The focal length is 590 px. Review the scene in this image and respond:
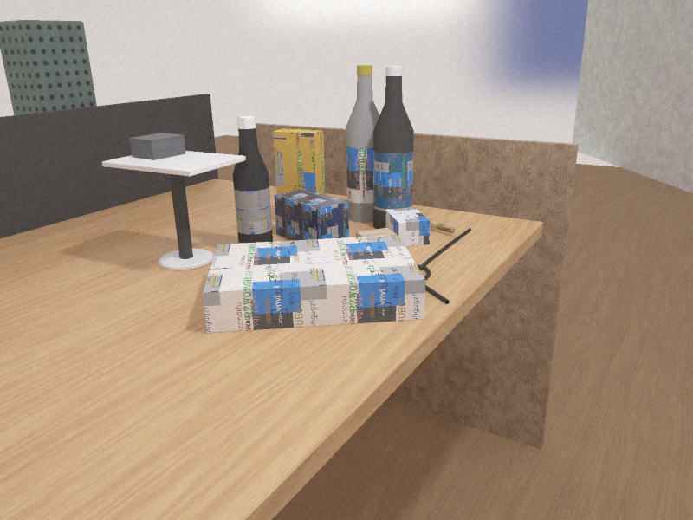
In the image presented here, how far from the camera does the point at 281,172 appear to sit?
115.7 centimetres

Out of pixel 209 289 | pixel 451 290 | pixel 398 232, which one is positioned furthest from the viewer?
pixel 398 232

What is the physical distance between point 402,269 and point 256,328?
0.21m

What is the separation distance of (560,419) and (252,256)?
1.21 meters

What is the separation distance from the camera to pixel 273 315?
2.442 ft

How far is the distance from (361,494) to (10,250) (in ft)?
3.07

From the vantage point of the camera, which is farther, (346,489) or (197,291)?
(346,489)

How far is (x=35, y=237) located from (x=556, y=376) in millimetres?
1543

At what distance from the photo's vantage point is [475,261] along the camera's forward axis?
0.97m

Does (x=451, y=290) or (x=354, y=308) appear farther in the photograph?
(x=451, y=290)

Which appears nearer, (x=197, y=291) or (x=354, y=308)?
(x=354, y=308)

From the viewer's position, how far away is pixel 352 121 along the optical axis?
1.14 m

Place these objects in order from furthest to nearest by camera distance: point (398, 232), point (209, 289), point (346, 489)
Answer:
point (346, 489), point (398, 232), point (209, 289)

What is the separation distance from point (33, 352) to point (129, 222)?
1.820ft

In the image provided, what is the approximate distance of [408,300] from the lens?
0.76 meters

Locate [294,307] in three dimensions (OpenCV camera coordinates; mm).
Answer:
(-65, 60, 744)

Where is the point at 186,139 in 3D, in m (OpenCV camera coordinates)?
(-0.407, -0.308, 1.493)

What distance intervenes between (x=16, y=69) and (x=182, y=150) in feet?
5.41

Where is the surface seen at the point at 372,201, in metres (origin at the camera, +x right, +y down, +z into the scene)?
(0.051, -0.117, 1.173)

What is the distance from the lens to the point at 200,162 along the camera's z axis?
899 millimetres

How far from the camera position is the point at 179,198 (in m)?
0.94

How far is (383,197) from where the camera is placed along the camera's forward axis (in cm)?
110.9

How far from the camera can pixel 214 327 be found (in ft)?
2.43
